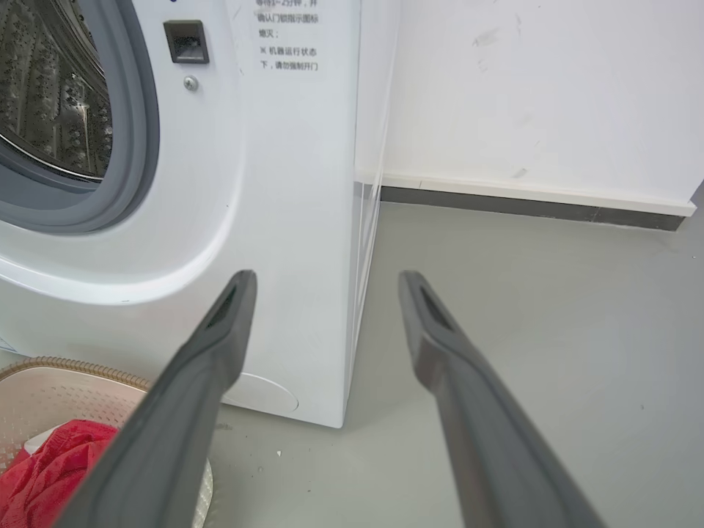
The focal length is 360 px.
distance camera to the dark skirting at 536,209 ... 87.1 centimetres
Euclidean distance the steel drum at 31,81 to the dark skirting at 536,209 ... 99.3 centimetres
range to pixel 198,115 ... 22.4 centimetres
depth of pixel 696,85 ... 65.7 centimetres
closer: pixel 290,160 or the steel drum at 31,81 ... Pixel 290,160
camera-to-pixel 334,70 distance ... 17.8 centimetres
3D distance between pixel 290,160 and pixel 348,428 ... 43.0 centimetres
